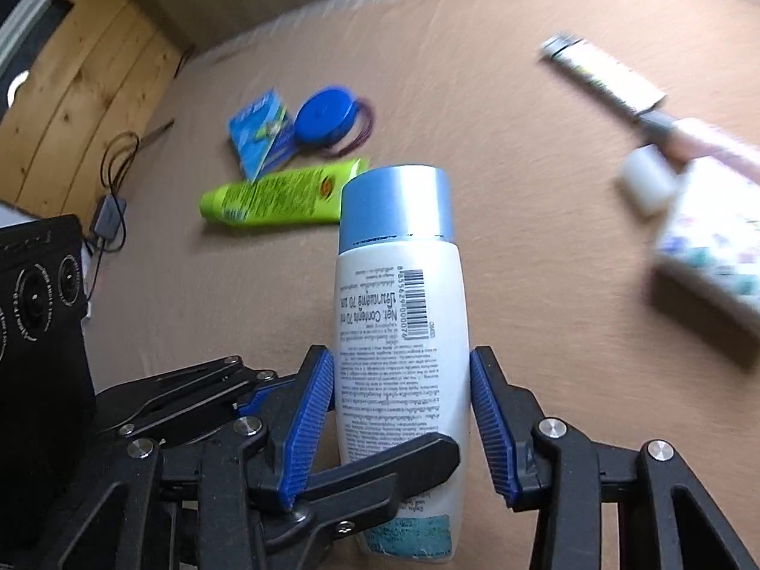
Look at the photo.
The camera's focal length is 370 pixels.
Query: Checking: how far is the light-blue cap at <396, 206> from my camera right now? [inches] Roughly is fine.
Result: 4 inches.
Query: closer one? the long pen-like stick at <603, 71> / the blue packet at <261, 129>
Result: The long pen-like stick.
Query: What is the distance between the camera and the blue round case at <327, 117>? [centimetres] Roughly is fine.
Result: 26 centimetres.
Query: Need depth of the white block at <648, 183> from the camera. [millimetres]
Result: 145 millimetres.
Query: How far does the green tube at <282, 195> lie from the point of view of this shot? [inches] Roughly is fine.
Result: 10 inches.
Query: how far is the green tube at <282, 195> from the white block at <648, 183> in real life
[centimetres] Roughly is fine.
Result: 23 centimetres.
